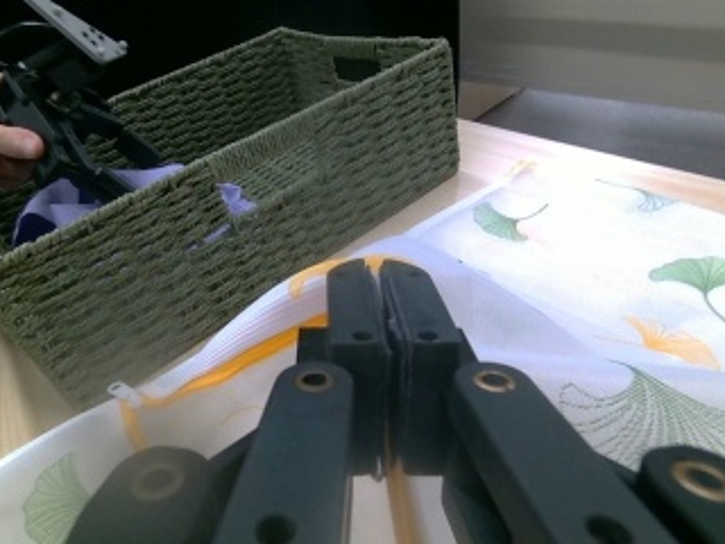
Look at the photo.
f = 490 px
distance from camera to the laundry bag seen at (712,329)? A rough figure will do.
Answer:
It's 29cm away.
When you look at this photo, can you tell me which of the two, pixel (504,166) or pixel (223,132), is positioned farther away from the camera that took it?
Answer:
That would be pixel (223,132).
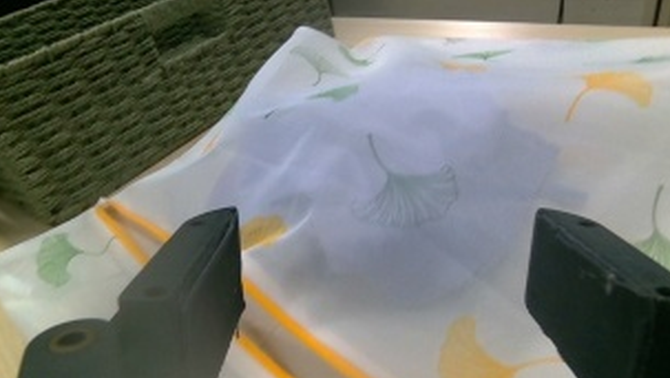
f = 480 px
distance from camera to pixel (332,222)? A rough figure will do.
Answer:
It's 24cm away.
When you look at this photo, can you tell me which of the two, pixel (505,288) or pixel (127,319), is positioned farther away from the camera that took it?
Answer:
That would be pixel (505,288).
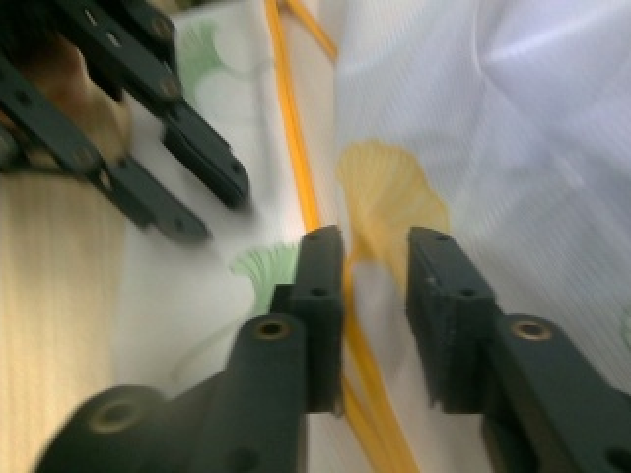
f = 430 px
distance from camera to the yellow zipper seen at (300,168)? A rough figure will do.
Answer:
It's 17cm away.
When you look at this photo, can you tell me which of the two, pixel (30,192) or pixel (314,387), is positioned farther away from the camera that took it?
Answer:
That would be pixel (30,192).
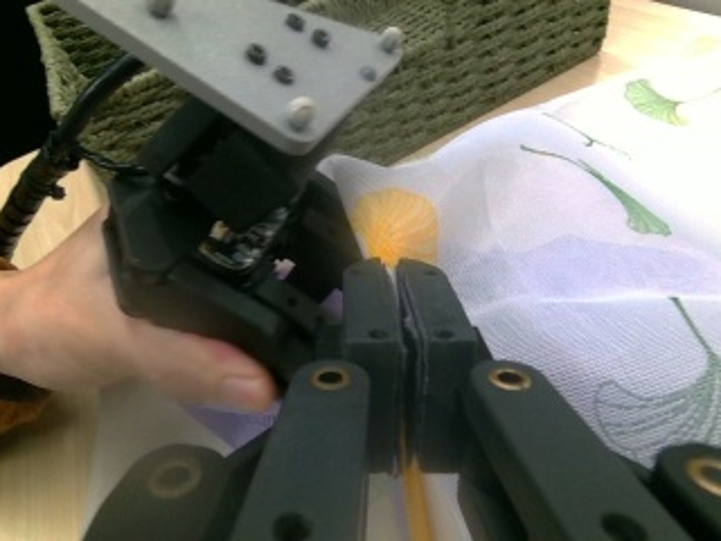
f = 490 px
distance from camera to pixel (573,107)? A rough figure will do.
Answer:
It's 35cm away.
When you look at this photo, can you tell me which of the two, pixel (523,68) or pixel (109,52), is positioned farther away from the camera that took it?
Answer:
That would be pixel (109,52).
